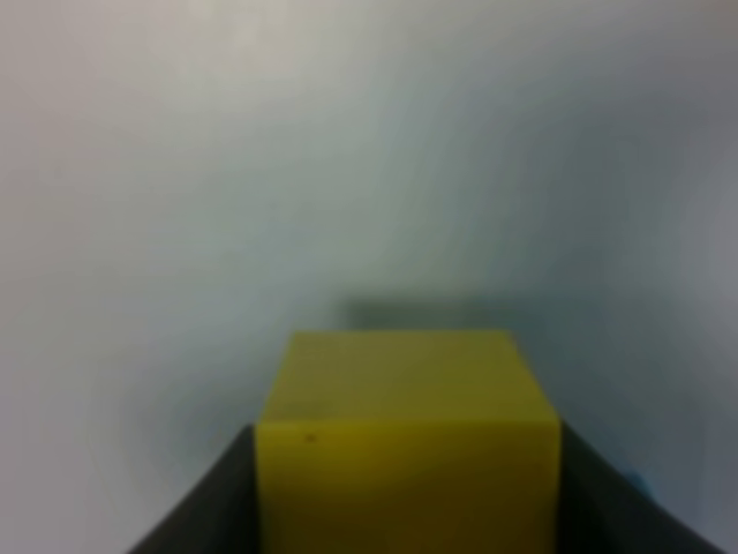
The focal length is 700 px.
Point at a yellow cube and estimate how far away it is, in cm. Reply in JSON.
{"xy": [406, 441], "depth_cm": 9.3}
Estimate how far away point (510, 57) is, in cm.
14.5
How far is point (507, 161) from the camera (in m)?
0.151
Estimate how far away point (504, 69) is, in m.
0.146
